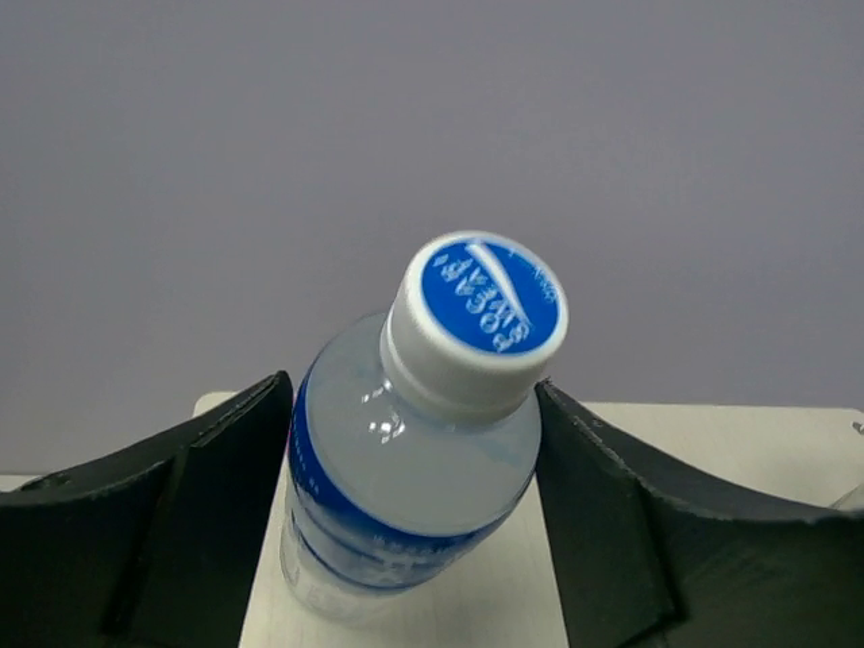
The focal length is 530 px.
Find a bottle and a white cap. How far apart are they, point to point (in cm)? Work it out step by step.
Bottle: at (415, 438), depth ~ 11.2 cm
White cap: at (475, 324), depth ~ 9.6 cm
Offset across the image ~ 2.7 cm
Depth offset = 11.2 - 9.6 = 1.6 cm
Total distance = sqrt(offset across the image**2 + depth offset**2) = sqrt(2.7**2 + 1.6**2) = 3.1 cm
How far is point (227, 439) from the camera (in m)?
0.105
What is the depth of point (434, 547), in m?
0.119
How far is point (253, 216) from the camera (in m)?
0.389
